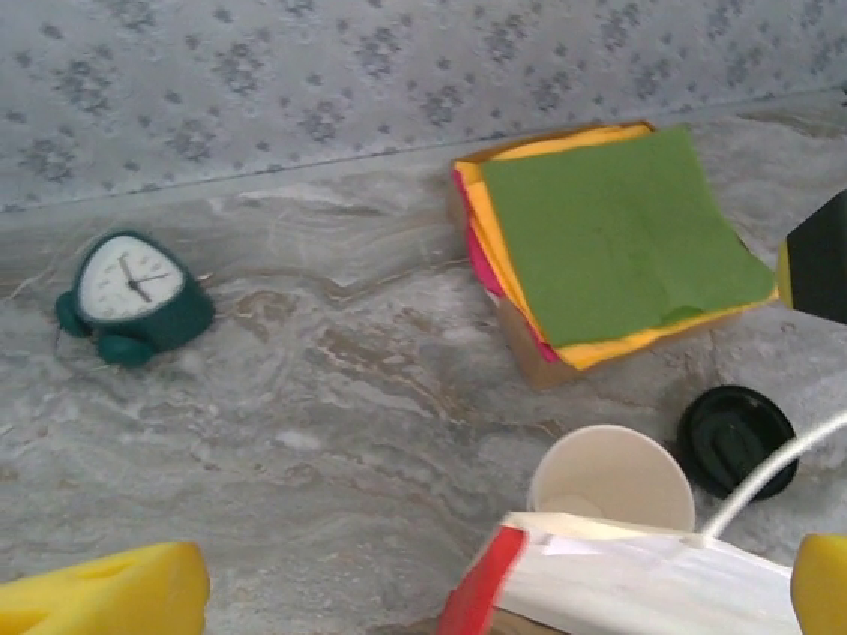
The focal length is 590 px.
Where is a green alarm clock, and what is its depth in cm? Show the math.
Position in the image: (135, 297)
Edges: (99, 353), (174, 255)
Size in the image = sqrt((174 - 99)^2 + (353 - 255)^2) = 123 px
Real size: about 8.8 cm
Depth = focal length * real size / size in the image = 590 * 8.8 / 123 = 42.2 cm
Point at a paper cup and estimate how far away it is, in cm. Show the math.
Position in the image: (605, 470)
Edges: (539, 464), (688, 483)
Size in the image = sqrt((688 - 539)^2 + (483 - 464)^2) = 150 px
Real size: about 8.4 cm
Depth = focal length * real size / size in the image = 590 * 8.4 / 150 = 33.0 cm
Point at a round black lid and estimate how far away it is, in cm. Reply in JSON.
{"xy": [732, 428], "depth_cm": 46.6}
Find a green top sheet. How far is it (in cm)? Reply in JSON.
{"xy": [619, 237], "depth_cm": 49.2}
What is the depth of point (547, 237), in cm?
48.8
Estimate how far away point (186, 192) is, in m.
0.54
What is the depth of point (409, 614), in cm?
39.6
